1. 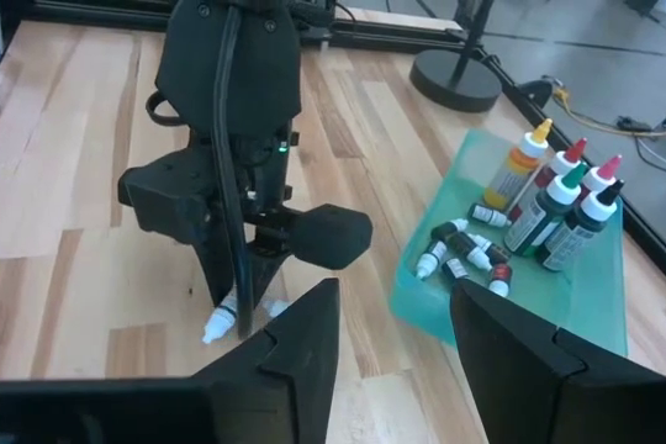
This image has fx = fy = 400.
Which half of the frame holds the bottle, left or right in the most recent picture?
right
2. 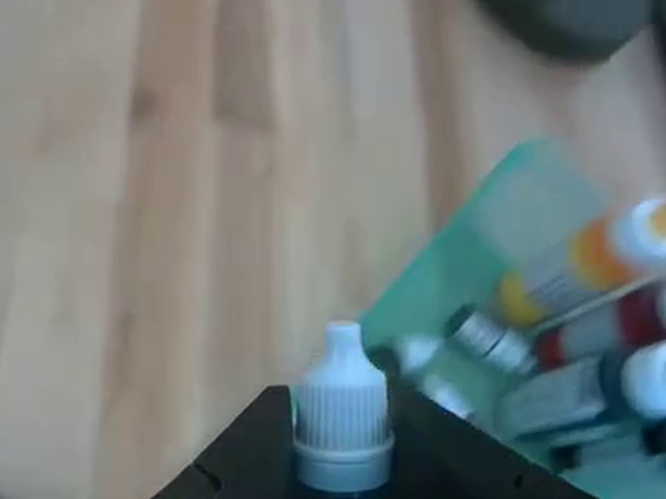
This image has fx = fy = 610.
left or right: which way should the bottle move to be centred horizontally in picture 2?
left
